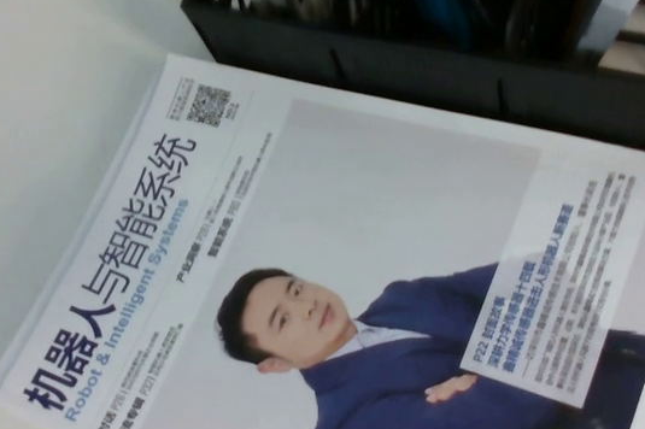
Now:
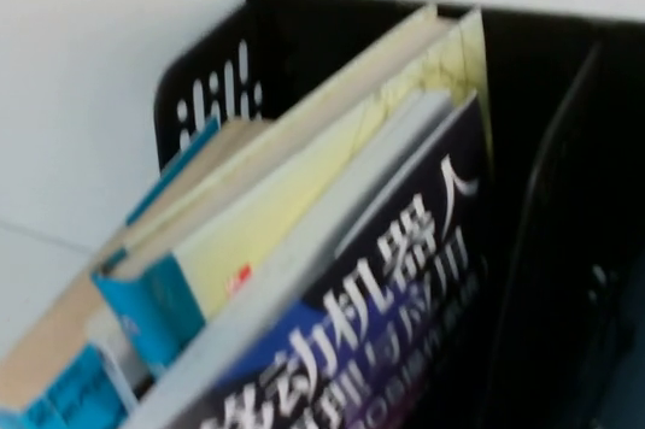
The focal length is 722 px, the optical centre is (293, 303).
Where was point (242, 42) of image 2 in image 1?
out of view
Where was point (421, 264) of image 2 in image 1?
out of view
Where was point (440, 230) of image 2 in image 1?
out of view
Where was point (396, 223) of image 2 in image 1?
out of view
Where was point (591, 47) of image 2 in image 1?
out of view
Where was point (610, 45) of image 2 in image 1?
out of view
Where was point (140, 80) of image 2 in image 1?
out of view
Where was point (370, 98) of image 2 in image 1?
out of view
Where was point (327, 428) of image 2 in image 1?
out of view
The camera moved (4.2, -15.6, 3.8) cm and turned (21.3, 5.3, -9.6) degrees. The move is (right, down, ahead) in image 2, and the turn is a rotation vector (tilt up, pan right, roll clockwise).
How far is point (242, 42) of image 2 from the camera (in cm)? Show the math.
In image 1: out of view, so can't triangulate
Depth ~ 36.2 cm
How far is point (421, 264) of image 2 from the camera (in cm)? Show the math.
In image 1: out of view, so can't triangulate
Depth ~ 27.5 cm
